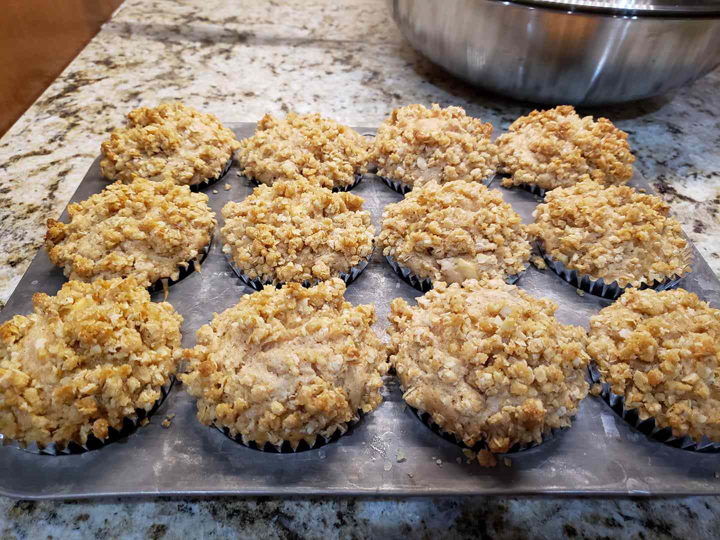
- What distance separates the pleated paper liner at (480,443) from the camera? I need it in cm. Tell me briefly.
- The depth is 25.6 centimeters.
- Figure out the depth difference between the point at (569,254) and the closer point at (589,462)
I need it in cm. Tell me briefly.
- Close to 6.7 centimeters.
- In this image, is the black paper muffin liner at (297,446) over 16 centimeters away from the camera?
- yes
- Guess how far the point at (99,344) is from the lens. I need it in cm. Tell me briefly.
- 25.6 centimeters or so.
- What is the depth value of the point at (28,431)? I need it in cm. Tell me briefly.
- Its depth is about 24.4 centimeters.
